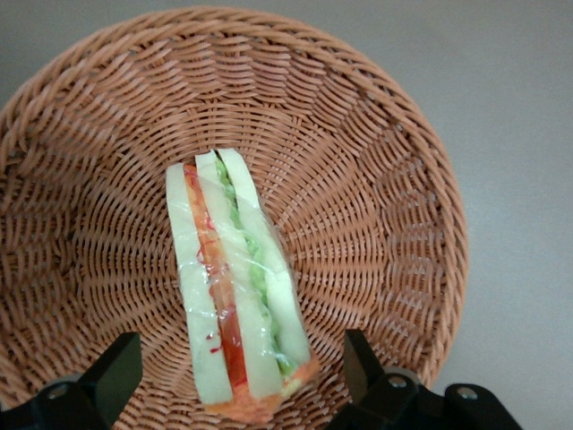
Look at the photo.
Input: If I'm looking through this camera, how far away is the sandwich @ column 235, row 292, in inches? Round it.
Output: 6in.
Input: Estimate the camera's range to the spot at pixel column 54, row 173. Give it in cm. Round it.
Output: 21cm.
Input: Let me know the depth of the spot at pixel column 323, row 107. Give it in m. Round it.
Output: 0.22m.
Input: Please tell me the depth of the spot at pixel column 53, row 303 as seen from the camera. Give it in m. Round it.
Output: 0.23m.
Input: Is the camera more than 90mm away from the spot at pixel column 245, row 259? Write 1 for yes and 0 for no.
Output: 1
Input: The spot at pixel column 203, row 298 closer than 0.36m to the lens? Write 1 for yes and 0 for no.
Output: 1
